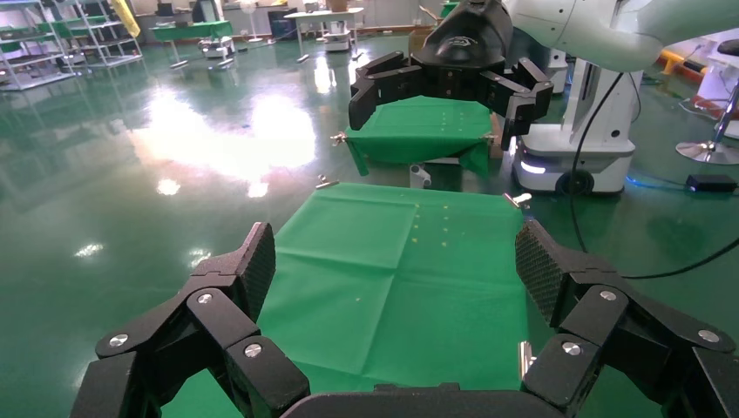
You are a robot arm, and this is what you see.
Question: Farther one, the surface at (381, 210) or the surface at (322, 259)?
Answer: the surface at (381, 210)

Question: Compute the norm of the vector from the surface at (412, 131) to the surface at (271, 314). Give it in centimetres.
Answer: 94.4 centimeters

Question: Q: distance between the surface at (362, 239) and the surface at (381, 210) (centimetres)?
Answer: 13.4 centimeters

